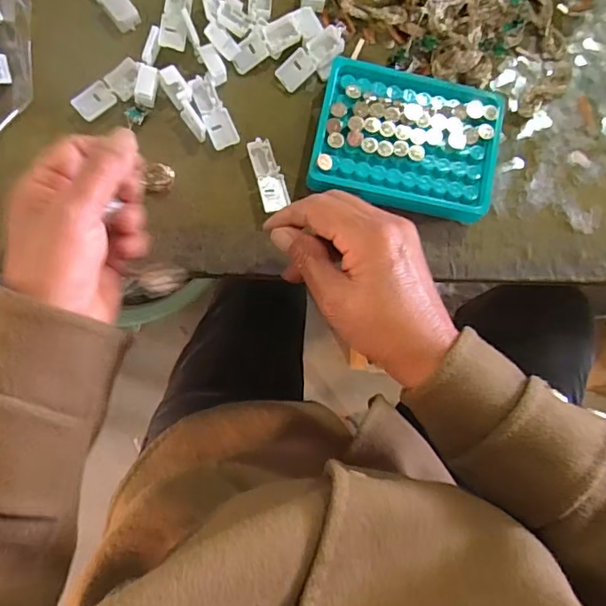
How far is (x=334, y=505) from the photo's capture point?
238mm

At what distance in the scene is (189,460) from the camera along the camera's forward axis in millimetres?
470

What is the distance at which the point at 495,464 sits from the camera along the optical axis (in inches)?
10.73

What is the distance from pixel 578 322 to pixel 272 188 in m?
0.285

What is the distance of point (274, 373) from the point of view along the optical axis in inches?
22.69

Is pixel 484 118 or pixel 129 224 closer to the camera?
pixel 129 224

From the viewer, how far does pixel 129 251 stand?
29.4 centimetres

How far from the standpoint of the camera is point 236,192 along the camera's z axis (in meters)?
0.371

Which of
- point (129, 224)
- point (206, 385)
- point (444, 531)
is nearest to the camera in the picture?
point (444, 531)

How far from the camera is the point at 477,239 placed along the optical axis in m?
0.382

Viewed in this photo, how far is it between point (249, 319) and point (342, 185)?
0.796 feet

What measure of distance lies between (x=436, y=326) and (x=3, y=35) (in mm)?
366

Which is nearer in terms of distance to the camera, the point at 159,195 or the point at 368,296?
the point at 368,296

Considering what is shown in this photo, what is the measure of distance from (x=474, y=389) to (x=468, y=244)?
5.74 inches

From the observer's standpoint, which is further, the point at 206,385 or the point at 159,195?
the point at 206,385

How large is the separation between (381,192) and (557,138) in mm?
152

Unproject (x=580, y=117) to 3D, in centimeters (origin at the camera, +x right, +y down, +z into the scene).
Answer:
(21.6, -14.5, 39.8)

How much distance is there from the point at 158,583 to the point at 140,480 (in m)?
0.303

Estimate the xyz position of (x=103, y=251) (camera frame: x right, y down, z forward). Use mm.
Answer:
(-108, -28, 271)

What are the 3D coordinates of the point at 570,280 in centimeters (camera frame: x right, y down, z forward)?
(20.5, -1.7, 38.9)

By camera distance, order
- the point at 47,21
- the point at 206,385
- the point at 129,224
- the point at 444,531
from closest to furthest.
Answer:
the point at 444,531, the point at 129,224, the point at 47,21, the point at 206,385

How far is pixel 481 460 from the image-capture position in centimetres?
27.8

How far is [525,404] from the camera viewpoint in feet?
0.886
